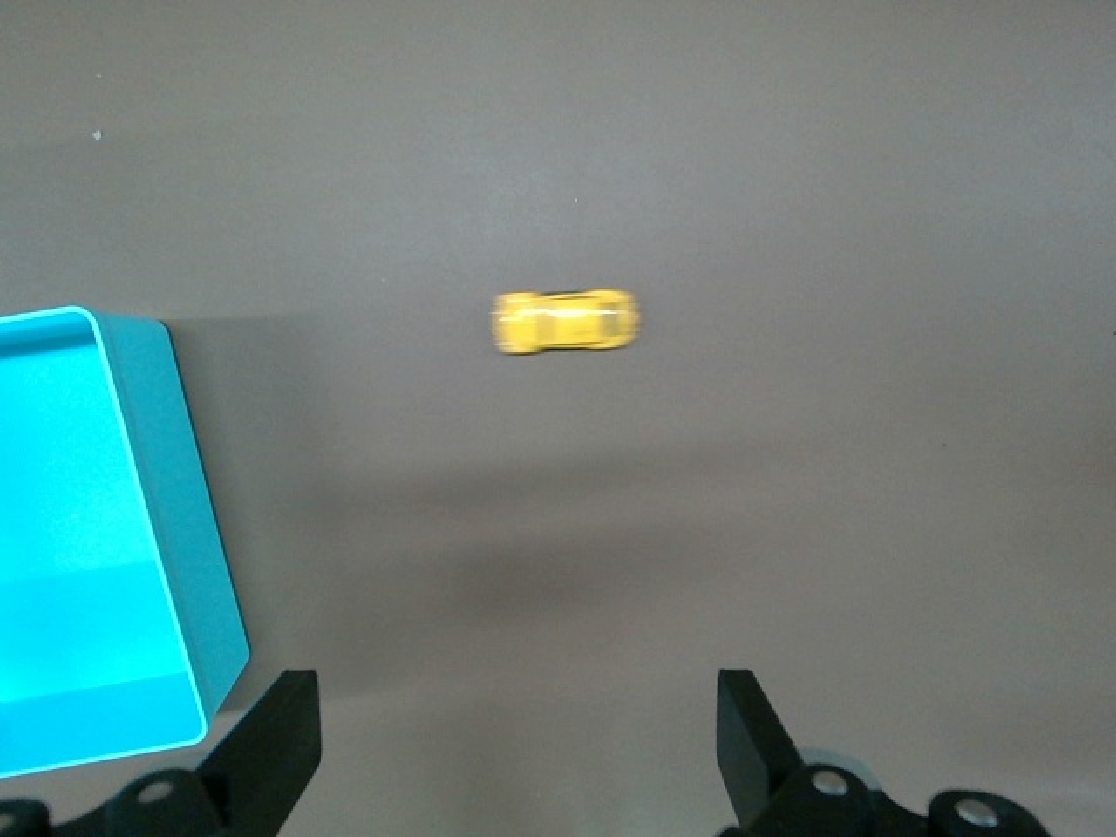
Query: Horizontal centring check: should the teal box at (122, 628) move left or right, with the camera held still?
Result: Right.
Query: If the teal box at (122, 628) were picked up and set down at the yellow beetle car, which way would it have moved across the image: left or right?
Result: Right.
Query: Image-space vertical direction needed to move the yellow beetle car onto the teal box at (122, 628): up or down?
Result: Down.
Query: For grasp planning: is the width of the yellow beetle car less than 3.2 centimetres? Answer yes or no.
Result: No.
